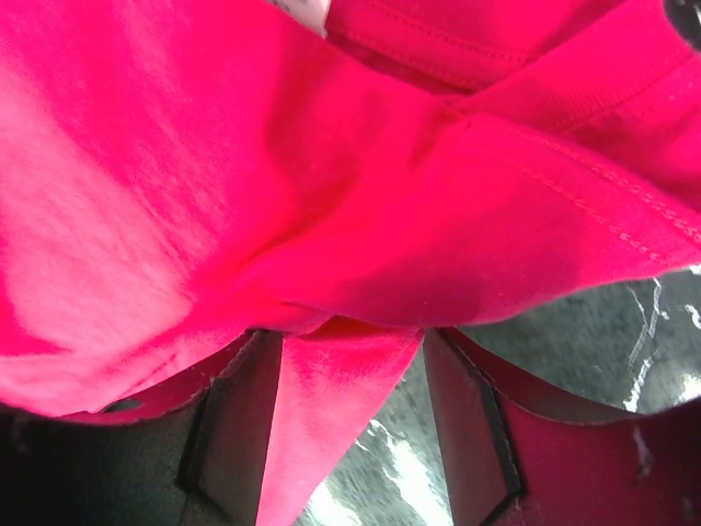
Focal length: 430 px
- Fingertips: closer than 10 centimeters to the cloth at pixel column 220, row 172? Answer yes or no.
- yes
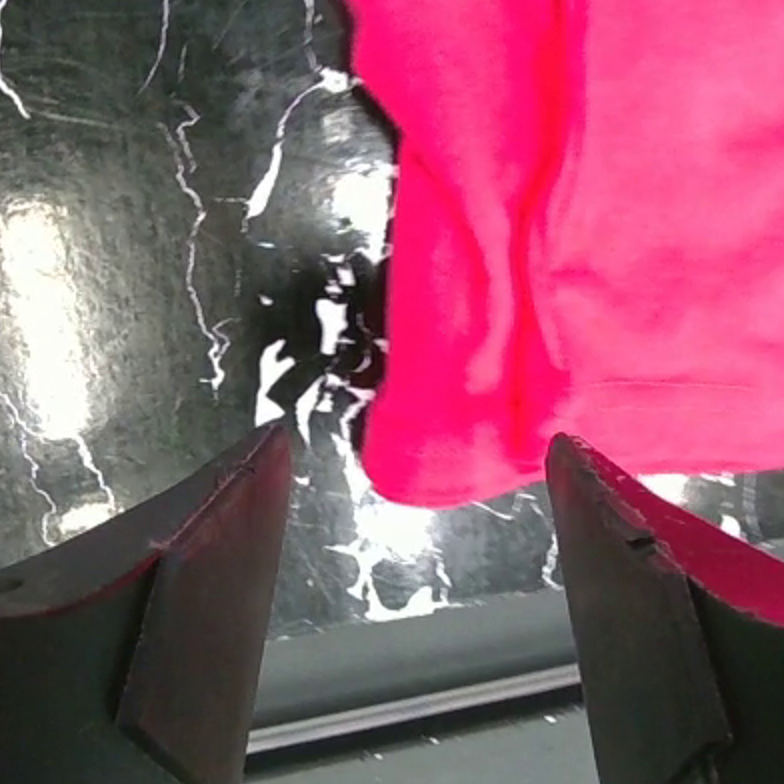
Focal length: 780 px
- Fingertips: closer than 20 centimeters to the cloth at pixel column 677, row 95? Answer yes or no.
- yes
